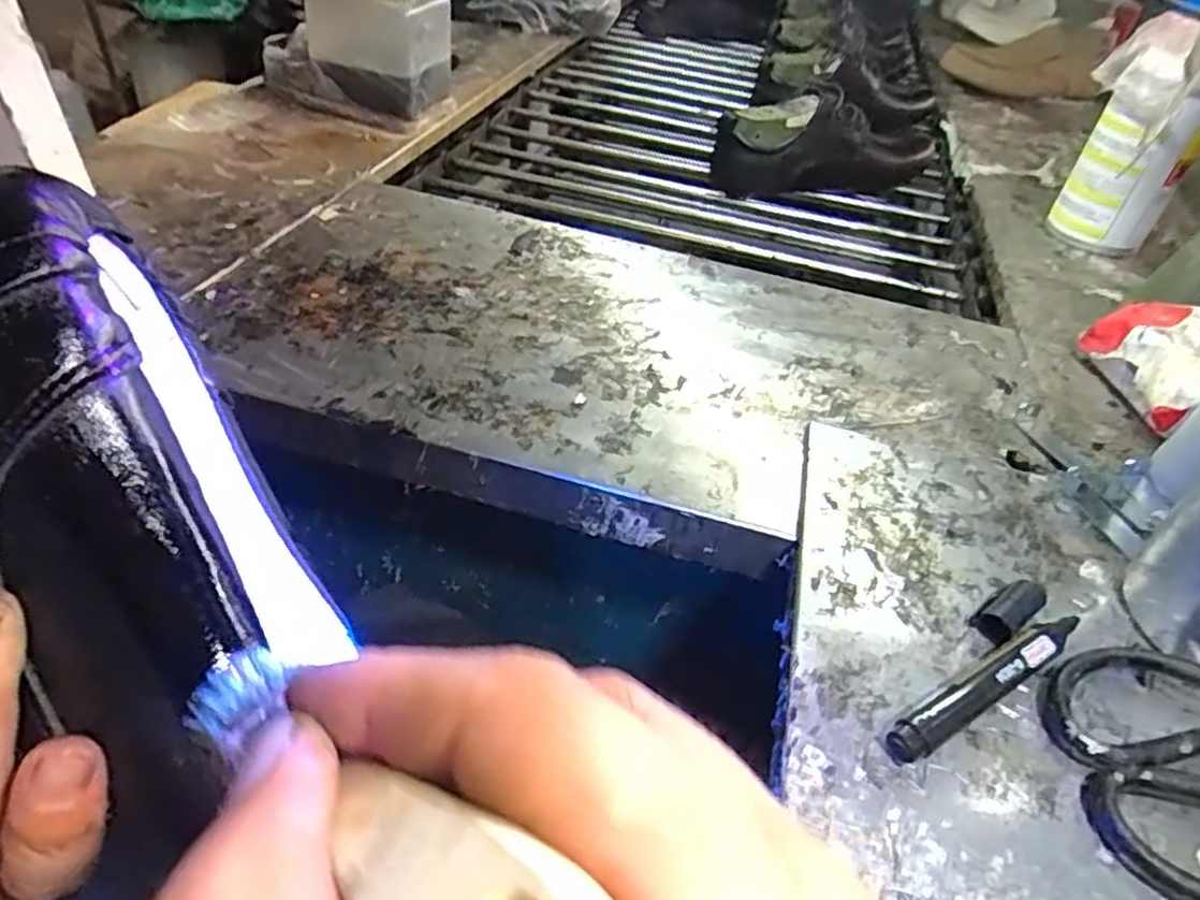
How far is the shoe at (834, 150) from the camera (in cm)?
83.9
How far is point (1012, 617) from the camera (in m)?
0.337
